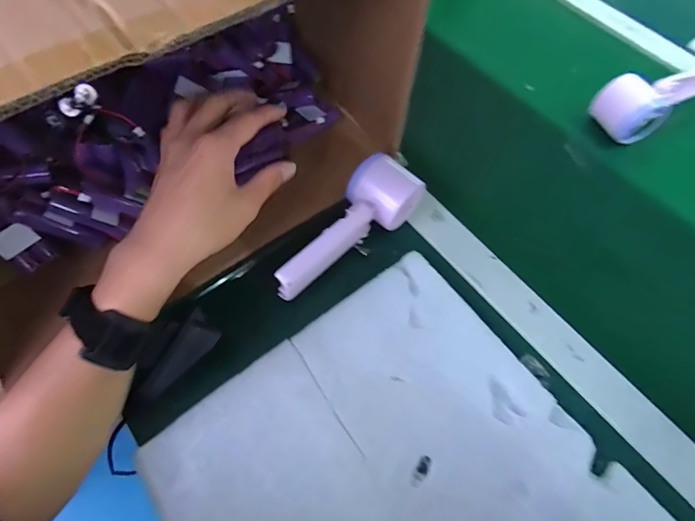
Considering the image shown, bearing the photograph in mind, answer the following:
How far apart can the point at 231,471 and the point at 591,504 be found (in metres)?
0.26

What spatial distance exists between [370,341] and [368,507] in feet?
0.39

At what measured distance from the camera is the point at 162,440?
0.29 meters

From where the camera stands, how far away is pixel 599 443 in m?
0.31

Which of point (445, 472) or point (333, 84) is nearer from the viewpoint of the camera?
point (445, 472)

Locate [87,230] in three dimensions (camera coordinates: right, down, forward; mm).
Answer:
(-228, -27, 348)

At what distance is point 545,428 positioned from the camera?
303mm

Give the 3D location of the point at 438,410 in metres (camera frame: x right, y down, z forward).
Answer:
(0.071, 0.117, 0.308)

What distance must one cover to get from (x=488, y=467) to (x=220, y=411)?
0.670 feet

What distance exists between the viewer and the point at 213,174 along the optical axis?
0.27 meters

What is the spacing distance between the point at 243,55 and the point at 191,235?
238 millimetres

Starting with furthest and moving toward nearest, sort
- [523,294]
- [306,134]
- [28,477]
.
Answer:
1. [306,134]
2. [523,294]
3. [28,477]

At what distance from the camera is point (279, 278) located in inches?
12.20

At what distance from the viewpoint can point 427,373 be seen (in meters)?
0.32

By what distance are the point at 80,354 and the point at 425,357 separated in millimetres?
245

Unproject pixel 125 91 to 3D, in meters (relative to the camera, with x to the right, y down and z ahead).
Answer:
(-0.195, -0.148, 0.347)

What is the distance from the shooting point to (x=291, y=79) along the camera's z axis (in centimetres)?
44.6

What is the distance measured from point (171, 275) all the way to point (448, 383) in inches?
8.79

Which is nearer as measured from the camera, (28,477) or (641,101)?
(28,477)

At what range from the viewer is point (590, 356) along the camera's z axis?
343mm

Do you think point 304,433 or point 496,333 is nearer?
point 304,433

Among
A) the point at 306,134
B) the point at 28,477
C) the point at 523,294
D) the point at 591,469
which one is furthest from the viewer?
the point at 306,134

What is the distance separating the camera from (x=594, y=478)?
0.29 meters
